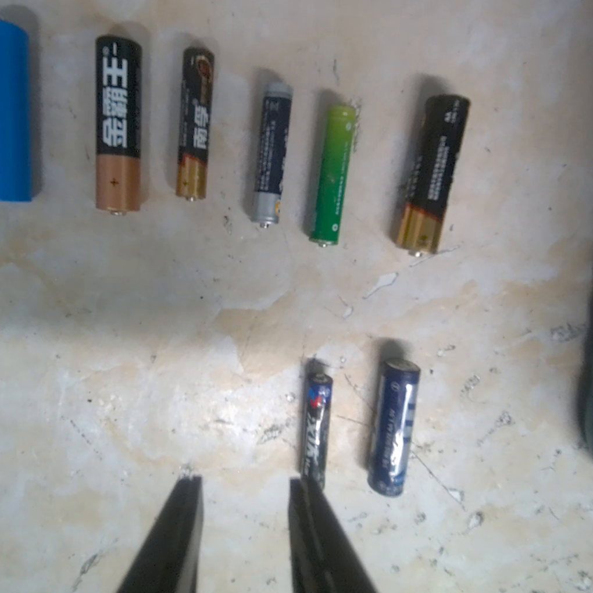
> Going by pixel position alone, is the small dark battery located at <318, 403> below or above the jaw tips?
above
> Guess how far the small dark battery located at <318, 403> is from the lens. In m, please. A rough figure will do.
0.14
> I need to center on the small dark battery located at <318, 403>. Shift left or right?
right
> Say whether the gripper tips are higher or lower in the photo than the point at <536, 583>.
higher
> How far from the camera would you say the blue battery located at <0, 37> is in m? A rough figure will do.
0.11
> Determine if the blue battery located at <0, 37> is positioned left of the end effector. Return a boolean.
true
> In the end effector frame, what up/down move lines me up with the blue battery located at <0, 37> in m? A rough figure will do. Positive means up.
+0.09
